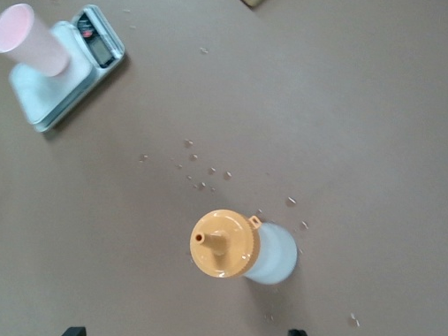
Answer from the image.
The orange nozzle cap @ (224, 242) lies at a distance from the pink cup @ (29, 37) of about 44.1 cm.
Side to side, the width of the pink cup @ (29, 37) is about 7.1 cm.
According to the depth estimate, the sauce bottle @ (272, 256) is 31.1 cm from the camera.
